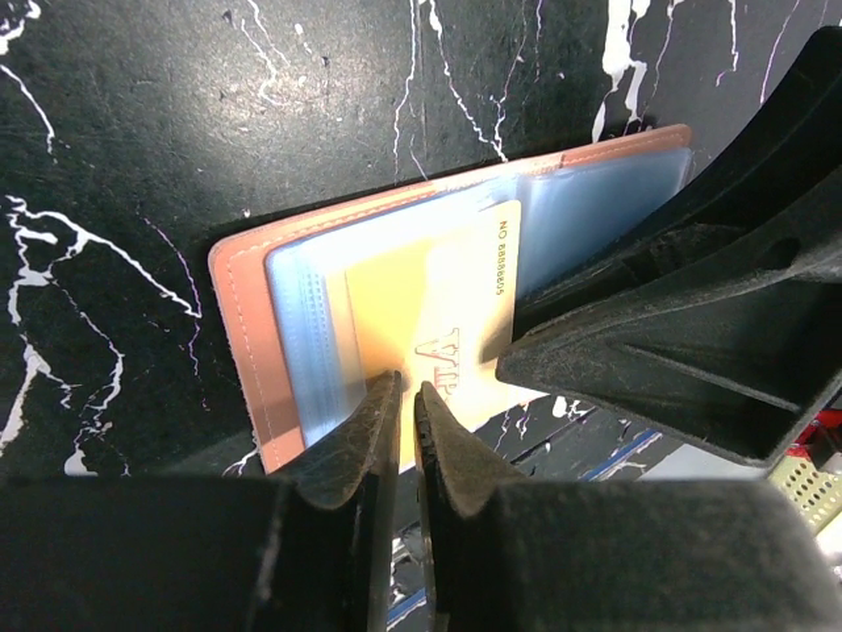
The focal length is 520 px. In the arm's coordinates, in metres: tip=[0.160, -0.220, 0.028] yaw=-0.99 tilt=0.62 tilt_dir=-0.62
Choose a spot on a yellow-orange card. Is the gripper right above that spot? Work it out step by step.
Yellow-orange card: pixel (434, 299)
Where the gripper would land: (380, 357)
Offset right in the picture ≈ 0.012 m
Offset up in the picture ≈ 0.023 m
Picture right, in the arm's axes = (cos(yaw), sin(yaw)) = (cos(-0.99), sin(-0.99)) = (0.549, -0.836)
Picture up, in the arm's axes = (-sin(yaw), cos(yaw)) = (0.836, 0.549)
Move = offset right × picture right + offset up × picture up = 0.012 × (0.549, -0.836) + 0.023 × (0.836, 0.549) = (0.026, 0.003) m
Target = tip + move = (0.160, -0.220) + (0.026, 0.003) = (0.186, -0.217) m
Length of the move = √(0.026² + 0.003²) = 0.026 m
Lined up (within 0.02 m)? 0.026 ≥ 0.02, so no
